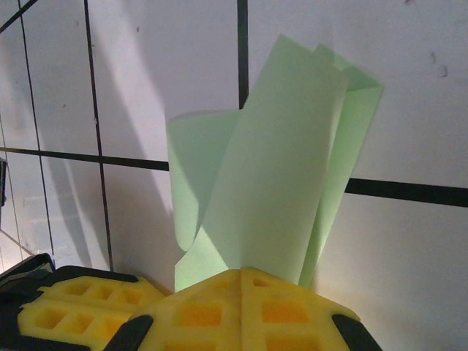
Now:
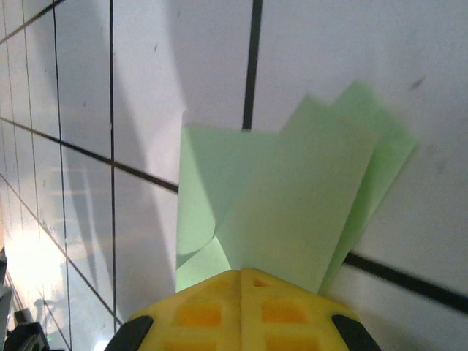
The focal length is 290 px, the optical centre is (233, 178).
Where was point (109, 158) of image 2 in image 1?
[96, 155]
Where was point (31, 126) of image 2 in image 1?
[3, 144]
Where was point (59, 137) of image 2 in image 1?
[38, 148]
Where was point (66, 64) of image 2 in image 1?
[40, 69]
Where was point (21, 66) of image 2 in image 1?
out of view
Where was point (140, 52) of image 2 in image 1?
[121, 37]
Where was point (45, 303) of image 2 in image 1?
hidden
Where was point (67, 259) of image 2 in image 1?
hidden
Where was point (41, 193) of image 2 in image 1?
[21, 213]
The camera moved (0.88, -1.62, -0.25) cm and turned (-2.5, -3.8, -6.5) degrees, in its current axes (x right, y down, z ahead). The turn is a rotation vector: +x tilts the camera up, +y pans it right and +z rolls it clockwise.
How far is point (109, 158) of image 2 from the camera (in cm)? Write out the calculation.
Same point in image 1: (96, 155)
Lens distortion: small
With the camera's turn undone = (96, 155) rotated by (2.5, 3.8, 6.5) degrees = (122, 129)
Disparity in y = 129 - 158 = -29 px
Pixels from centre = 129 - 178 = -49 px
Depth = (focal length * move down - pixels from centre * move ahead) / disparity = (290 * (-1.62) - (-49) * (-0.25)) / (-29) = (-469.8 - 12.25) / (-29) = -482.05 / (-29) = 16.6 cm
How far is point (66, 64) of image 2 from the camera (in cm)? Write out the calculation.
Same point in image 1: (40, 69)
Lens distortion: small
With the camera's turn undone = (40, 69) rotated by (2.5, 3.8, 6.5) degrees = (77, 39)
Disparity in y = 39 - 64 = -25 px
Pixels from centre = 39 - 178 = -139 px
Depth = (focal length * move down - pixels from centre * move ahead) / disparity = (290 * (-1.62) - (-139) * (-0.25)) / (-25) = (-469.8 - 34.75) / (-25) = -504.55 / (-25) = 20.2 cm
